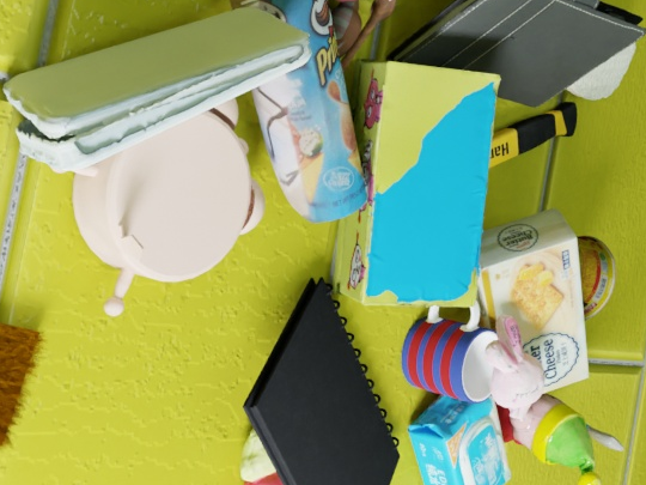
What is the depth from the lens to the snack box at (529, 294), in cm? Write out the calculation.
Opposite edges: (533, 215), (548, 392)
True size parallel to the image plane: about 18.6 cm
Size in pixels = sqrt((548 - 533)^2 + (392 - 215)^2) = 178 px
Focal length: about 1100 px
Distance from the camera = focal length * true size / size in pixels = 1100 * 18.6 / 178 = 114.9 cm
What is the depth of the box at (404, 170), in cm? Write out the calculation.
Opposite edges: (429, 66), (399, 306)
True size parallel to the image plane: about 22.1 cm
Size in pixels = sqrt((429 - 399)^2 + (306 - 66)^2) = 242 px
Distance from the camera = focal length * true size / size in pixels = 1100 * 22.1 / 242 = 100.5 cm
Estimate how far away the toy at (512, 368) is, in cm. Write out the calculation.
Opposite edges: (498, 321), (541, 396)
True size parallel to the image plane: about 8.6 cm
Size in pixels = sqrt((541 - 498)^2 + (396 - 321)^2) = 86 px
Distance from the camera = focal length * true size / size in pixels = 1100 * 8.6 / 86 = 110.0 cm
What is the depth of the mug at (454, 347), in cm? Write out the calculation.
Opposite edges: (477, 304), (477, 402)
True size parallel to the image plane: about 9.9 cm
Size in pixels = 402 - 304 = 98 px
Distance from the camera = focal length * true size / size in pixels = 1100 * 9.9 / 98 = 111.1 cm
